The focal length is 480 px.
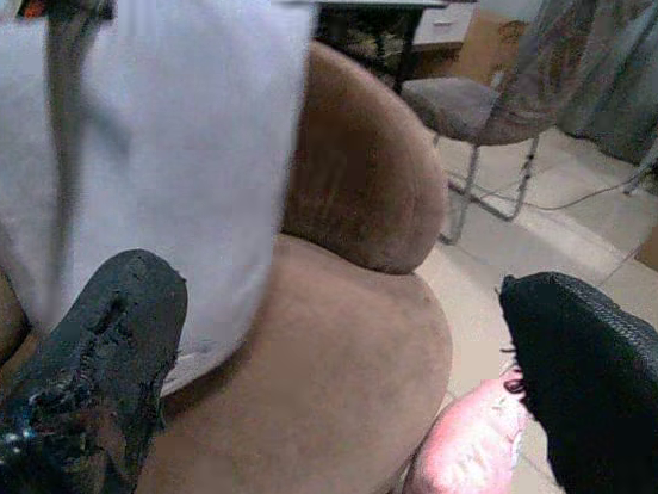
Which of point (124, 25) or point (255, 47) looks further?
point (255, 47)

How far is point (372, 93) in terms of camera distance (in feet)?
2.687

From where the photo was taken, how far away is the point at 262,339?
25.47 inches

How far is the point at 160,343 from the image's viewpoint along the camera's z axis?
84mm

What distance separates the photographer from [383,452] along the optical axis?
59.6 cm

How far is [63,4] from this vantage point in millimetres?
311

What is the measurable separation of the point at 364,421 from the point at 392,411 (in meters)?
0.048

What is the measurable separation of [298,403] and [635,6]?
1327mm

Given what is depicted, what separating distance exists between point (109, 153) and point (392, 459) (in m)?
0.478

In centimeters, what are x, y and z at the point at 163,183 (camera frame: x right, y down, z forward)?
(-13.6, -5.2, 39.5)

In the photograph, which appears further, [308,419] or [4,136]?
[308,419]

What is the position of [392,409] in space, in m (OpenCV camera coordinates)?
(0.081, 0.210, 0.630)

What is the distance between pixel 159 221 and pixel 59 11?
0.167m

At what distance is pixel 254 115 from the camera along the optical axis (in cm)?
42.1

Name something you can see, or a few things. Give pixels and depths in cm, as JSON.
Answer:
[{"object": "pink pillow", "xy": [458, 467], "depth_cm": 60.4}]

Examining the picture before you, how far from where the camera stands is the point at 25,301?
1.671 ft

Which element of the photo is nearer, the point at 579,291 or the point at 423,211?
the point at 579,291

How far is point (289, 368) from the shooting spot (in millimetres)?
620
